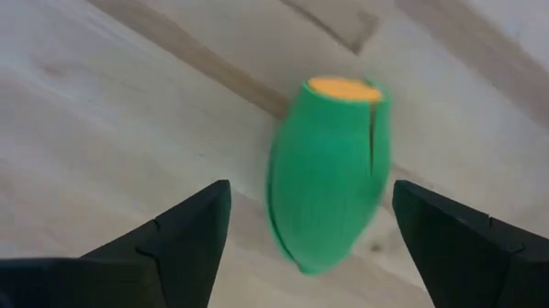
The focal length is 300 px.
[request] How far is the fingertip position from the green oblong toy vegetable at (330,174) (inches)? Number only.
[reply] 0.3
